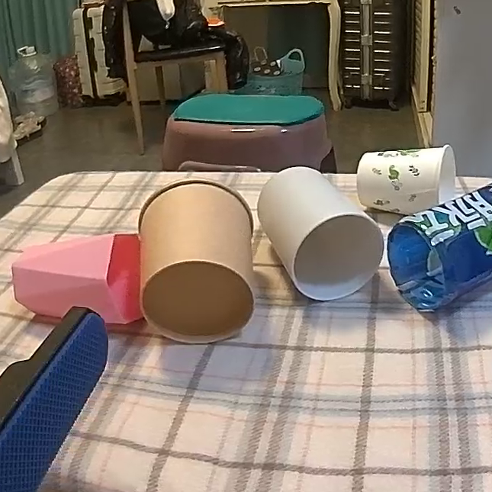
Cutting a strip off one side of this photo to lose the brown paper cup at pixel (x=197, y=228) but keep the white cup at pixel (x=328, y=245), which side should I cut, left or right? Answer in JSON.
Answer: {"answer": "left"}
Measuring horizontal pixel position from the image's left edge, is the white cup at pixel (x=328, y=245) farther from that edge than the brown paper cup at pixel (x=197, y=228)? Answer in JSON.
Answer: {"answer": "yes"}
